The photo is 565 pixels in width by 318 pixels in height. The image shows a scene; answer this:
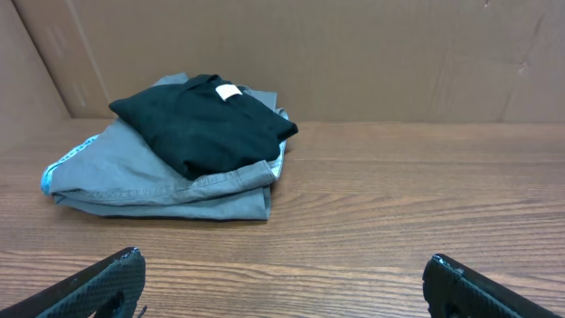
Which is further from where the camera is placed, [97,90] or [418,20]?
[97,90]

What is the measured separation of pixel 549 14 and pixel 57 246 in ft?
2.585

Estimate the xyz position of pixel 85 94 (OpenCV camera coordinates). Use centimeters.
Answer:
(-41.9, -13.6, 62.9)

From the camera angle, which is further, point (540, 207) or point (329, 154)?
point (329, 154)

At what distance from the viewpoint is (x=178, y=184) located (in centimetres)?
34.0

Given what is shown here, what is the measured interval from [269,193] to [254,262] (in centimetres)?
9.0

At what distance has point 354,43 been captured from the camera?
0.527 m

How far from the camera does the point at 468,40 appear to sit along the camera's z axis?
0.511m

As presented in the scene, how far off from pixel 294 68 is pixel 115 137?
328 millimetres

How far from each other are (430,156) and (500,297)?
46.0 centimetres

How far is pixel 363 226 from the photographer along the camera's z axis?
34.4cm

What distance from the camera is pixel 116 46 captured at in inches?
22.15

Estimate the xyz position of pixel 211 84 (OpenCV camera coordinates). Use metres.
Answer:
(-0.118, -0.124, 0.492)

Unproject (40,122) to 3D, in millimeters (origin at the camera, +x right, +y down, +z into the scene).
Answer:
(-488, -74, 598)

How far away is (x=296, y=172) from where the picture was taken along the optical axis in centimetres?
44.9

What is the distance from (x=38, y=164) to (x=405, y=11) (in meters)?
0.663

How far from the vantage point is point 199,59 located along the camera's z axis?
1.852ft

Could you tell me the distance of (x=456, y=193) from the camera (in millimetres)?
391

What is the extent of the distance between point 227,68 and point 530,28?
0.537 metres

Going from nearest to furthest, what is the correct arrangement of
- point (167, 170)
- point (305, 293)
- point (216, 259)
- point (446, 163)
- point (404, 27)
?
point (305, 293)
point (216, 259)
point (167, 170)
point (446, 163)
point (404, 27)

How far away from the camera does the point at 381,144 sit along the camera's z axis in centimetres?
51.9

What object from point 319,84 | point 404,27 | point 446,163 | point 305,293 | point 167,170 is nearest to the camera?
point 305,293

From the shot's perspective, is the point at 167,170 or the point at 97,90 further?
the point at 97,90
